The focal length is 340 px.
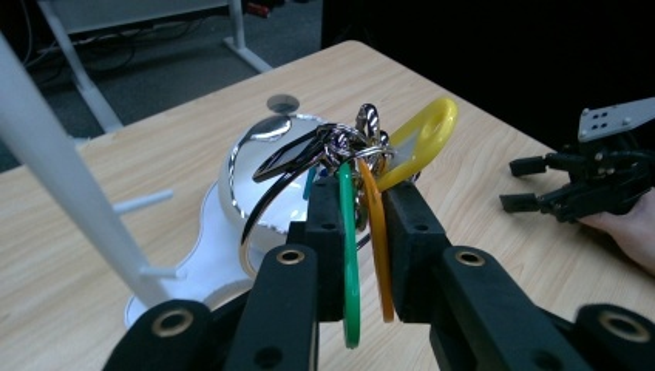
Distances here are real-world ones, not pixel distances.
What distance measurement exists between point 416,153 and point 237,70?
1.80 m

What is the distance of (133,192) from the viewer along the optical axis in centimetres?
37.8

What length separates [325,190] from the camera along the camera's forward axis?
3.97 inches

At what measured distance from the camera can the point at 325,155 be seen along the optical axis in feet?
0.40

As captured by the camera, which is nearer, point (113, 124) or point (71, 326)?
point (71, 326)

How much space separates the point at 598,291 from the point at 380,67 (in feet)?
1.50

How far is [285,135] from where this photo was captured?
30.3 cm

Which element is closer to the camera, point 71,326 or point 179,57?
point 71,326

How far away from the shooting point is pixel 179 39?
6.126ft

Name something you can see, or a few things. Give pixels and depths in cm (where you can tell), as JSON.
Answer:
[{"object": "yellow tag", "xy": [428, 130]}, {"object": "black fob", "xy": [298, 155]}, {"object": "orange tag", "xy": [377, 255]}, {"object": "green tag", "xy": [349, 262], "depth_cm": 8.3}]

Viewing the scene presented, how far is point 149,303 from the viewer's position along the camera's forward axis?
0.26m

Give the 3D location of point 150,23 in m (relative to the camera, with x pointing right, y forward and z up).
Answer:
(-1.006, 1.890, 0.920)

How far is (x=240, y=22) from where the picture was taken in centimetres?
170.5

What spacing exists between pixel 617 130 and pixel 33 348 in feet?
1.78

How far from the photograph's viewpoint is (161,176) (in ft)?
1.30

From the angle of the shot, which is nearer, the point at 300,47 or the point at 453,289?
the point at 453,289

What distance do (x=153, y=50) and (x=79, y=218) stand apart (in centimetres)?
192.3

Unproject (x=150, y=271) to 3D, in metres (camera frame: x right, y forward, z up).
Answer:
(-0.119, 0.224, -0.057)
